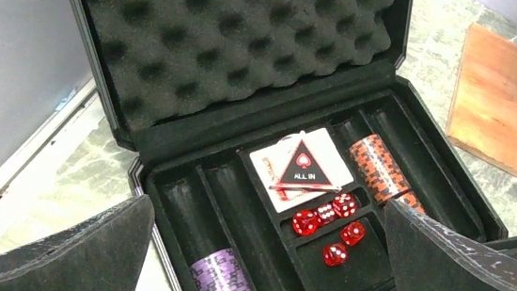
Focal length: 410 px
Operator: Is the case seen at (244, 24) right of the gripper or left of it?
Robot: left
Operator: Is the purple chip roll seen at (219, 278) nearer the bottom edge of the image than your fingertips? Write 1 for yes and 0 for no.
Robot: 1
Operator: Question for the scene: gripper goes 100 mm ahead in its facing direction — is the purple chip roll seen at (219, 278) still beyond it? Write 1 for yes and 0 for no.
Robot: 0
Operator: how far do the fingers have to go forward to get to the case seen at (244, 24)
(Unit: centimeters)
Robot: 23.9 cm
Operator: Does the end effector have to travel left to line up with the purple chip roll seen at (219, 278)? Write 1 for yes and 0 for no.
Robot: 1
